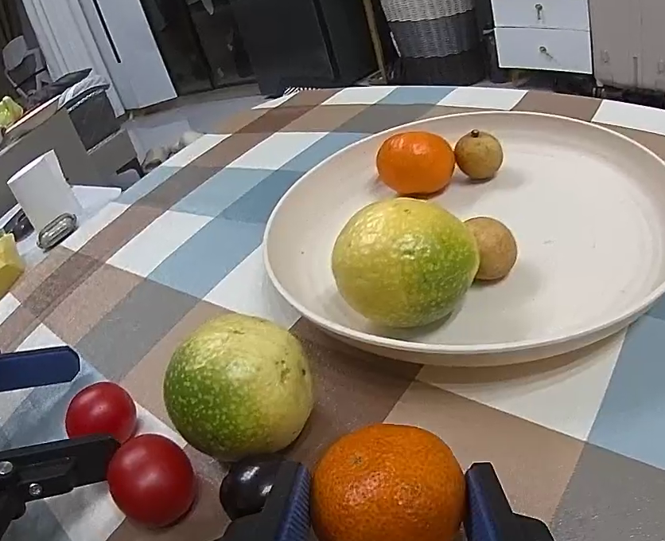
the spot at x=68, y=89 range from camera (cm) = 162.5
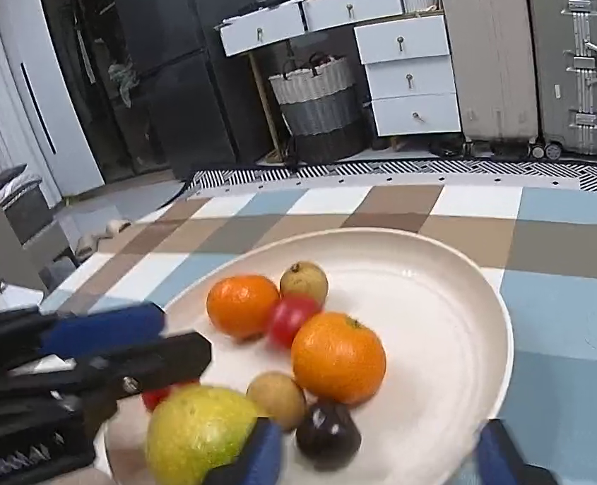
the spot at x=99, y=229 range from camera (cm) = 229.0
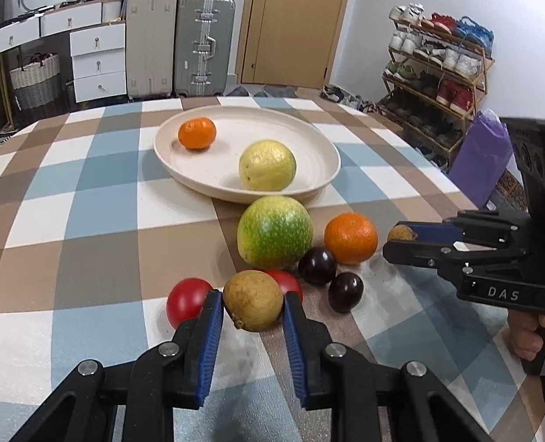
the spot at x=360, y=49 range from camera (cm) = 207.3
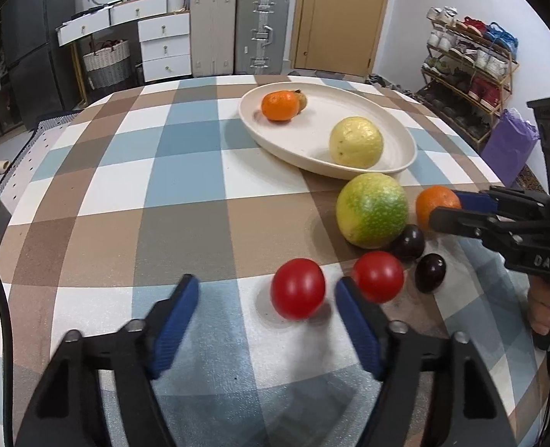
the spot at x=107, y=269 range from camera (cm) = 13.9
